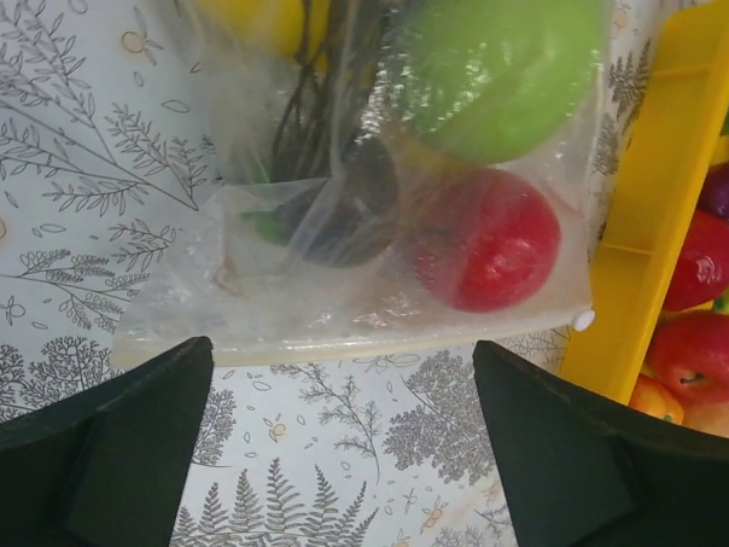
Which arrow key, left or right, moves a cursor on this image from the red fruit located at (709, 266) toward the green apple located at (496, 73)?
left
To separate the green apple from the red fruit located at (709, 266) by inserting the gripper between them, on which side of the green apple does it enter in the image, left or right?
right
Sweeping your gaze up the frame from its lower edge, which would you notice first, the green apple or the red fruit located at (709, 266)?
the red fruit
